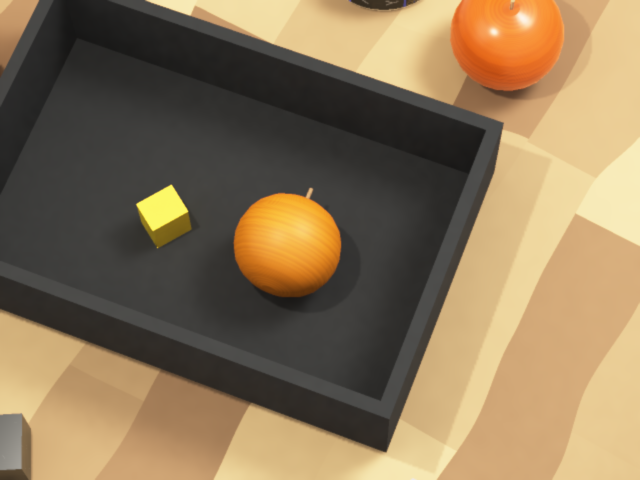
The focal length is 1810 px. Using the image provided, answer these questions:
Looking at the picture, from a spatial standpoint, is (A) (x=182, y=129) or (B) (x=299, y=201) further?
(A) (x=182, y=129)

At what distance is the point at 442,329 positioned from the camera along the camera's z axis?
1.134 meters

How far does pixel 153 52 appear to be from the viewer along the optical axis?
118.3cm

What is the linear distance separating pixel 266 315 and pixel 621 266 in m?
0.227

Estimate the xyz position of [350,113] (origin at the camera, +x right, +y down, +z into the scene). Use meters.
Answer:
(0.019, -0.081, 1.153)

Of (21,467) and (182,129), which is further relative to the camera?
(182,129)

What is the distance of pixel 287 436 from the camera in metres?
1.109

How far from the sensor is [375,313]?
1.135 m

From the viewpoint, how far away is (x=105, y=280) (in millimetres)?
1145

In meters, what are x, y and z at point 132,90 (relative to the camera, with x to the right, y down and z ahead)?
(-0.124, -0.098, 1.194)

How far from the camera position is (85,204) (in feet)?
3.820

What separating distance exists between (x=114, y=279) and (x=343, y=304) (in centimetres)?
14.6

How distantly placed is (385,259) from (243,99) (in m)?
0.145

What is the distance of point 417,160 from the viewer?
1.173m

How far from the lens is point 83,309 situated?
1.069 metres

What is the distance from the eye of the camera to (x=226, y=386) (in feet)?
3.626

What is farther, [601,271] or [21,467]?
[601,271]

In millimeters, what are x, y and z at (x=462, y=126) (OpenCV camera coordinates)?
(87, -69, 1109)

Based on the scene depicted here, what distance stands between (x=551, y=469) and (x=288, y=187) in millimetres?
246

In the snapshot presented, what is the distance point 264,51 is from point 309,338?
0.180 metres

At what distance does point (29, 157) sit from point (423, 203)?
257 millimetres
